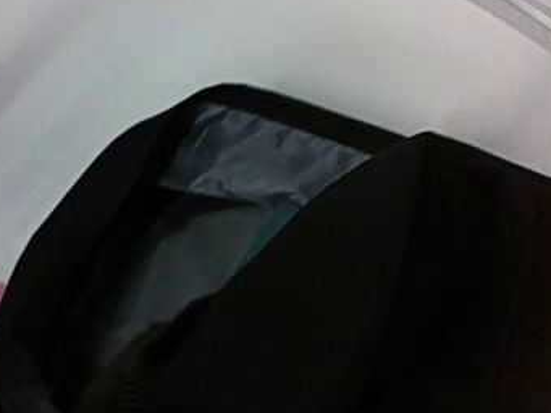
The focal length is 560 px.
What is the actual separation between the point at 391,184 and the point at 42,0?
392mm

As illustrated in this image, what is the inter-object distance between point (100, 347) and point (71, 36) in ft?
0.92

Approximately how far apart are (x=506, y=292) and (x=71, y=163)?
0.32 metres

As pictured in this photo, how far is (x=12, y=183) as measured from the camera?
16.25 inches

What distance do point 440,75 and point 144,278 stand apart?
0.26m

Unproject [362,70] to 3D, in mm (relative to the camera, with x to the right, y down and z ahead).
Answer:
(66, -101, 403)

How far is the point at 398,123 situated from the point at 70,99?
260 mm

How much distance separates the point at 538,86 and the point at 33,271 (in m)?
0.37

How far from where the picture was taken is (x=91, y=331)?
0.33m

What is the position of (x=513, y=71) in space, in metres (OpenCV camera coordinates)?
(0.180, -0.101, 0.388)

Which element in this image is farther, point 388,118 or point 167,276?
point 388,118

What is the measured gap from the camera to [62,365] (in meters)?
0.32

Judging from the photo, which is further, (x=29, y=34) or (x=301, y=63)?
(x=29, y=34)

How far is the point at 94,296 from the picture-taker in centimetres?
33.1

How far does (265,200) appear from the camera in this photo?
0.33m

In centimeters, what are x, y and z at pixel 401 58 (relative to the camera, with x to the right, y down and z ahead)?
(9.6, -11.0, 40.3)

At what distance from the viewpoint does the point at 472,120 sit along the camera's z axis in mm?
380

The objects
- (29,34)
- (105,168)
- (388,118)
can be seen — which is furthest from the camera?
(29,34)

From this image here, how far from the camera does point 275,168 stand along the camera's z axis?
1.083 feet

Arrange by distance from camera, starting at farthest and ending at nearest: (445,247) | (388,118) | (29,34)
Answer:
(29,34) > (388,118) > (445,247)

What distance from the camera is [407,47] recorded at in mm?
405

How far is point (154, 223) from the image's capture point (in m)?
0.35

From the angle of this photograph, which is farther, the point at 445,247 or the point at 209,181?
the point at 209,181
